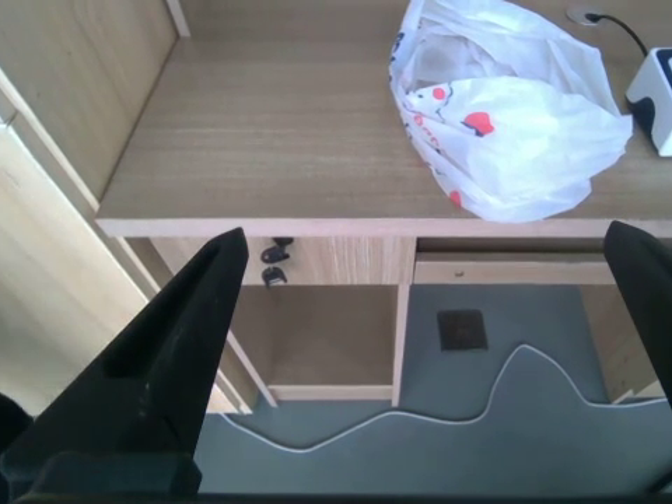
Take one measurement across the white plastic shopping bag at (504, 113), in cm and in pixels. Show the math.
Actual size ≈ 24.2 cm
Edge pixels: (393, 48), (601, 170)
Size in the image = √((601 − 393)² + (170 − 48)²) = 241 px
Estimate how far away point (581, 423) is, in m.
1.000
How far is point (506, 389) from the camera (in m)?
1.039
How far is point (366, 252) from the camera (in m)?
0.515
